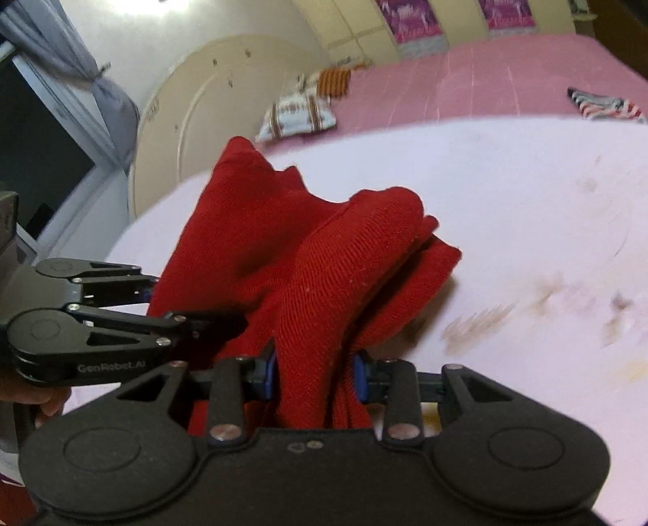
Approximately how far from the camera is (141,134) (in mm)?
1050

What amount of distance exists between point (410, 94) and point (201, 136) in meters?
0.999

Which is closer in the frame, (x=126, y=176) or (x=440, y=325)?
(x=440, y=325)

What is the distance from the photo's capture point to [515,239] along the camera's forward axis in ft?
0.663

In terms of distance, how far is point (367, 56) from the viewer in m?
2.034

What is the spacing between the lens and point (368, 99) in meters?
1.304

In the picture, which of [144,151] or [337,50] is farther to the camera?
[337,50]

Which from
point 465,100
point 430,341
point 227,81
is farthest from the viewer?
point 227,81

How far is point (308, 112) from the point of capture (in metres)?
1.234

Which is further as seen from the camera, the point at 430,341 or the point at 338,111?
the point at 338,111

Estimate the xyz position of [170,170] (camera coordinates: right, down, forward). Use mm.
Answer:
(-659, -488, 1191)

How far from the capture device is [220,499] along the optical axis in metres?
0.042

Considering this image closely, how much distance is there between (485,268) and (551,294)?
0.056 m

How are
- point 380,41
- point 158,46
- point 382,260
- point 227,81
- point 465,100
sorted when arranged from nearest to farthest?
point 382,260 < point 465,100 < point 158,46 < point 227,81 < point 380,41

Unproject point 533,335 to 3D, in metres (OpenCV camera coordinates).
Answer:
(0.139, 0.036, 0.157)

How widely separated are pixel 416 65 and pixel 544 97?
1033 millimetres

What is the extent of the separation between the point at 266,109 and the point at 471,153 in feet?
5.392

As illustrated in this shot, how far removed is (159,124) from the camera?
1.110 m

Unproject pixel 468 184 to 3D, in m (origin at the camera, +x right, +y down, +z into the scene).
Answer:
(0.144, -0.091, 0.256)

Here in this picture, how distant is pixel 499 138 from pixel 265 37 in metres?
1.999

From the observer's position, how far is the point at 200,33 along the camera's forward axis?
1.222 m

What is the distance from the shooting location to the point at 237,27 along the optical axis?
1400mm

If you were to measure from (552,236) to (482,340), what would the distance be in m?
0.106
